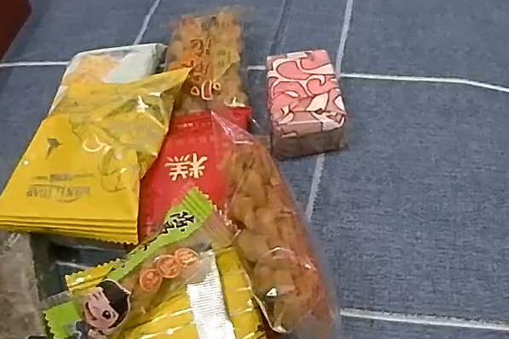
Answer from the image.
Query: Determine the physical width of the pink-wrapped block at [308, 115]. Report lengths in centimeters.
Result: 3.2
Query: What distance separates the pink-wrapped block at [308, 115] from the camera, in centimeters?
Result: 22.8
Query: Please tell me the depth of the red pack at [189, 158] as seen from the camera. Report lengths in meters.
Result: 0.224
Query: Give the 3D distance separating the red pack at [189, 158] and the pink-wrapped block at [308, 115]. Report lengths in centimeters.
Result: 5.4
